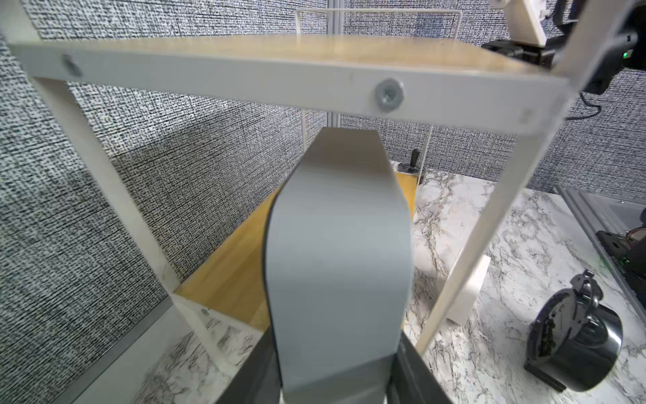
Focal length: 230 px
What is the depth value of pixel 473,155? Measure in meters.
Somewhere near 0.72 meters.

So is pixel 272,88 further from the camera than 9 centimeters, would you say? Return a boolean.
false

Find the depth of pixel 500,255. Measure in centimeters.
It's about 46 centimeters away.

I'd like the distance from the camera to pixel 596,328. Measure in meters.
Its depth is about 0.23 meters.

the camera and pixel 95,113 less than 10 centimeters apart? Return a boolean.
false

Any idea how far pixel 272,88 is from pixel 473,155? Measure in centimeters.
About 82 centimeters.

